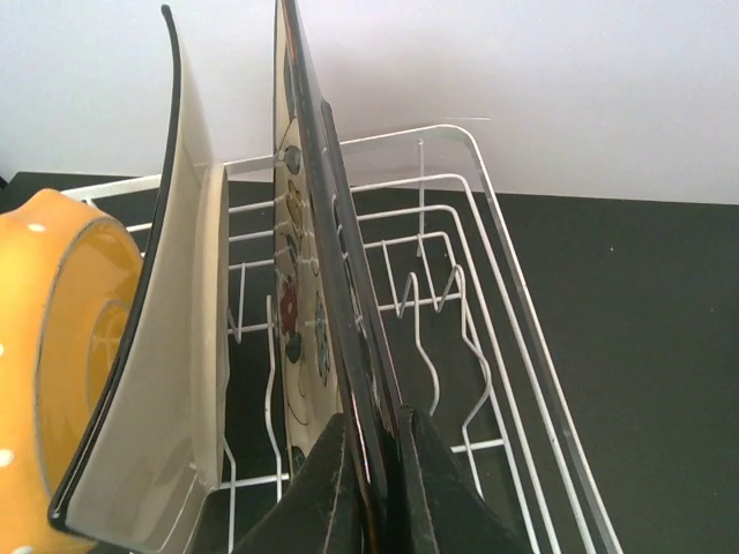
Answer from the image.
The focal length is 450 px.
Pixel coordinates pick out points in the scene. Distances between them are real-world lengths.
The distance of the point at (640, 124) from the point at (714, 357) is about 18 cm.
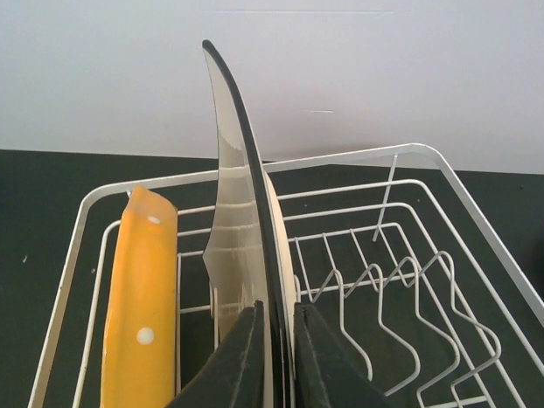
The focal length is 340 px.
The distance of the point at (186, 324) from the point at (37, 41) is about 35 cm.
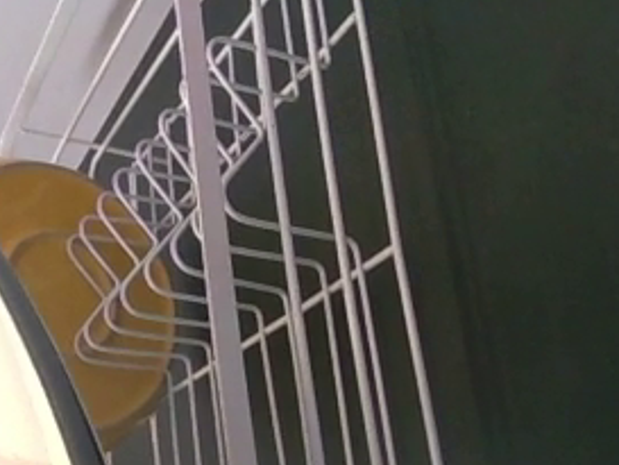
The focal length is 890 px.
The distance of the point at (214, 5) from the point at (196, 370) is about 23 cm.
